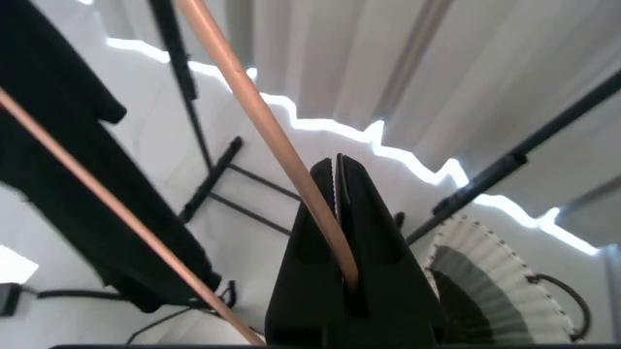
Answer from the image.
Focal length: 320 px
1. How far away from the viewer does the surface at (334, 28) sit?
36.9 in
2. How far away from the viewer does the surface at (430, 141) sit?
45.3 in
3. How far away from the viewer does the surface at (550, 173) sit?
39.5 in
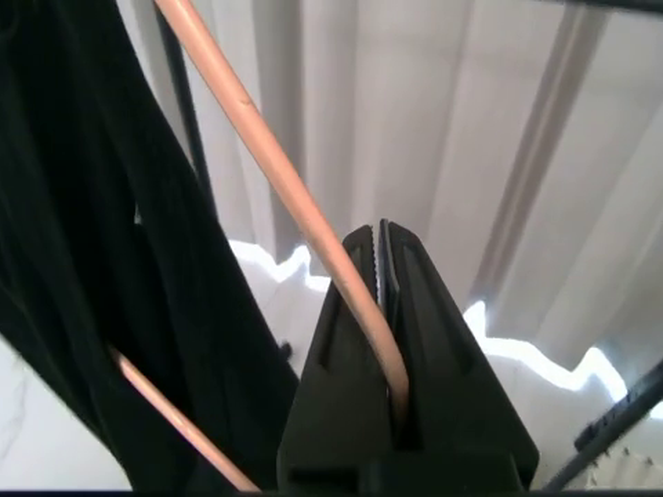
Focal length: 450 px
4. How far away from the viewer does the surface at (402, 130) sit?
37.2 in
5. How far away from the viewer does the surface at (521, 203) sit?
37.7 in
6. How far away from the viewer does the surface at (486, 91) sit?
32.1 in
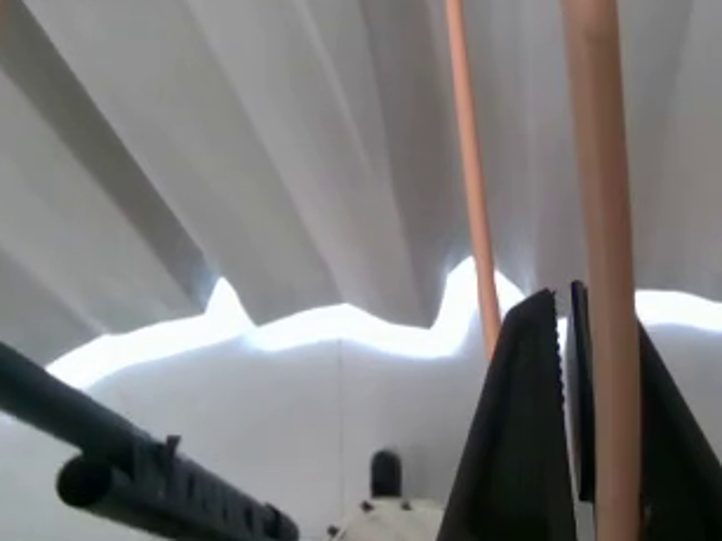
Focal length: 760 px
7. How far away from the viewer does the surface at (5, 532) sit?
44.7 in
8. How far away from the viewer does the surface at (462, 398) sit?
42.8 in
9. How far away from the viewer does the surface at (518, 130) sit?
28.0 in
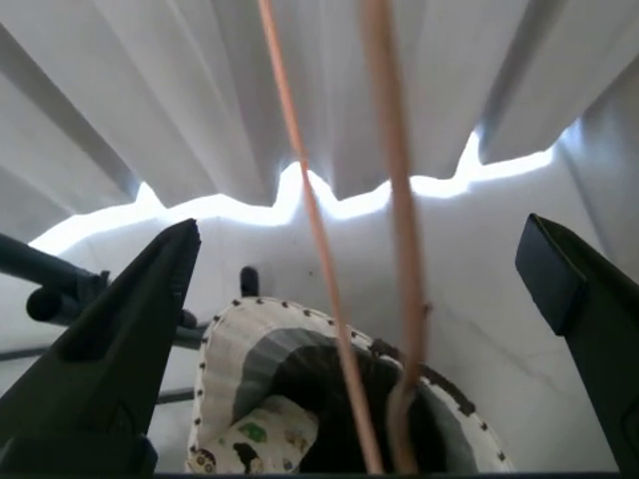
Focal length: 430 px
10. How far away from the viewer does the surface at (36, 147) sit?
30.5 in
11. How far away from the viewer does the surface at (499, 63) sit?
26.4 in
12. How far away from the viewer does the surface at (453, 445) sit?
28.3 in
